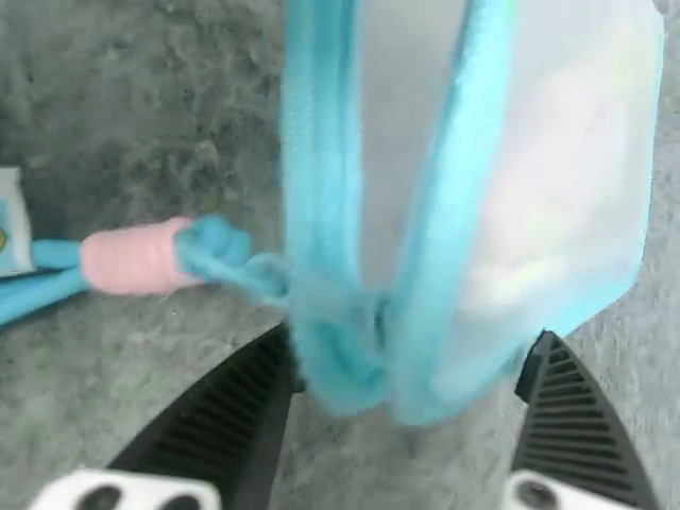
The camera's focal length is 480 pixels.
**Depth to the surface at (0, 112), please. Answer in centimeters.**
12.4

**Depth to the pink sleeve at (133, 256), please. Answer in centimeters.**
11.9

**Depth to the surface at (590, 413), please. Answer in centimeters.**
9.5

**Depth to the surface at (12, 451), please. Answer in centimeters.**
12.5

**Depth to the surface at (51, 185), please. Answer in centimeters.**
12.9

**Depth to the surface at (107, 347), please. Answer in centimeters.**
13.5

